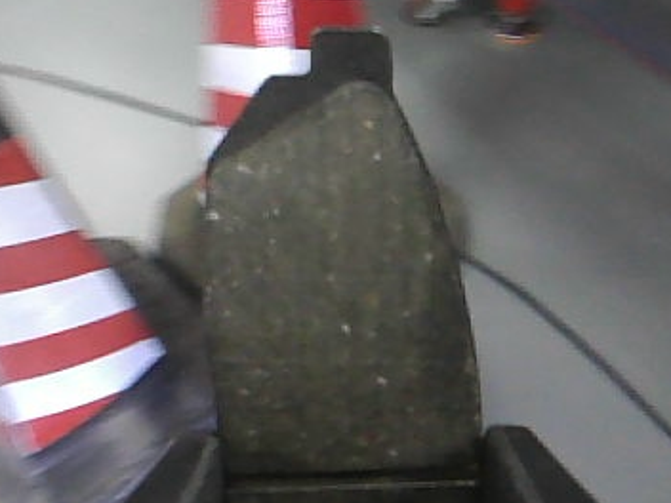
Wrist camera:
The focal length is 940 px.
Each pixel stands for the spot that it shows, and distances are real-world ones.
The segment joining the spot at [445, 248] and the spot at [162, 241] has a length of 125.6 centimeters.
The spot at [609, 98] sits 153.9 centimeters from the camera.
distance from the spot at [630, 311] to the spot at [609, 98] is roughly 40.3 centimeters
Between the spot at [162, 241] and the spot at [345, 383], the more distant from the lens is the spot at [162, 241].
